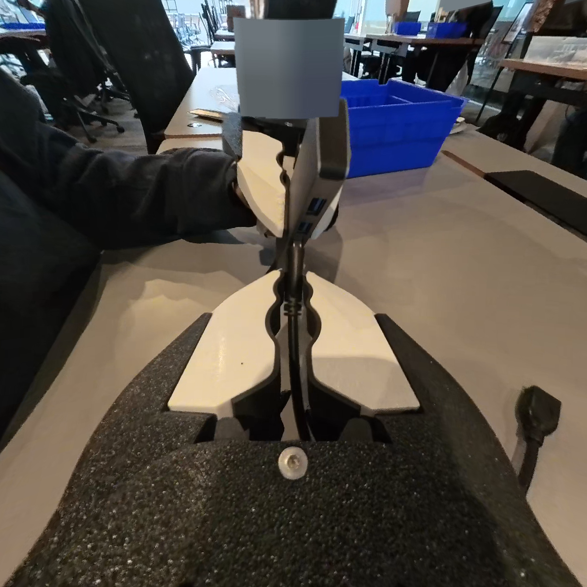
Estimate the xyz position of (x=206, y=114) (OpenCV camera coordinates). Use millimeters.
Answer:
(-222, -457, 629)

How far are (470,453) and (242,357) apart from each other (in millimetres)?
61

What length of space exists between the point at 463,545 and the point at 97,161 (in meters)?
0.356

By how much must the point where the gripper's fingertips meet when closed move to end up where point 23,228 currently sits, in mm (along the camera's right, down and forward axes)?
(-213, -41, 52)

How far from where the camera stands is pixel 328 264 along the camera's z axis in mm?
272

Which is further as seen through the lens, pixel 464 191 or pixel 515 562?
pixel 464 191

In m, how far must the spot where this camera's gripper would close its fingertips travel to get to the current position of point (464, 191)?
0.406

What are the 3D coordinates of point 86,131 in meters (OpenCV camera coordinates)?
(-2.191, -1.719, 2.605)

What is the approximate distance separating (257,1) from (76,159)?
1.369 metres

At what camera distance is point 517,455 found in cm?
15.3

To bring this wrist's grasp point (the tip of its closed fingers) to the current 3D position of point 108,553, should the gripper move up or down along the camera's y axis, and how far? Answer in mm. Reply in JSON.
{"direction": "down", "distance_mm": 50}

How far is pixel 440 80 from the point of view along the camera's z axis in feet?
8.655

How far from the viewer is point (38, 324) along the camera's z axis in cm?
19.3

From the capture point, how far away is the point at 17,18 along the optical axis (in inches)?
115.57

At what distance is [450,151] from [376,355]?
626 millimetres

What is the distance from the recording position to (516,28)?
248.2 centimetres

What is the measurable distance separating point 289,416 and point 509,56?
4.486 meters

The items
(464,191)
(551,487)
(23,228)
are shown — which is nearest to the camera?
(551,487)

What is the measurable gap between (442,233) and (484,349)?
17.1cm

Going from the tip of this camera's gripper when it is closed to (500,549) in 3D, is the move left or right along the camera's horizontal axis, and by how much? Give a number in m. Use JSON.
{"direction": "right", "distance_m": 0.033}

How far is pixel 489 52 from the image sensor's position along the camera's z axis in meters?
2.953

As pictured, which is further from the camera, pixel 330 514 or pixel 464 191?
pixel 464 191

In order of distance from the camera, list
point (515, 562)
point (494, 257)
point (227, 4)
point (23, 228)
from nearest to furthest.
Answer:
point (515, 562) < point (23, 228) < point (494, 257) < point (227, 4)

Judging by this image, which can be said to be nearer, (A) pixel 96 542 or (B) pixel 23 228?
(A) pixel 96 542

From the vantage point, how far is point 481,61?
12.045ft

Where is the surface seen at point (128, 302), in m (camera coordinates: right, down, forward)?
(-0.155, 0.008, 0.231)

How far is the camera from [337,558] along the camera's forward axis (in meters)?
0.038
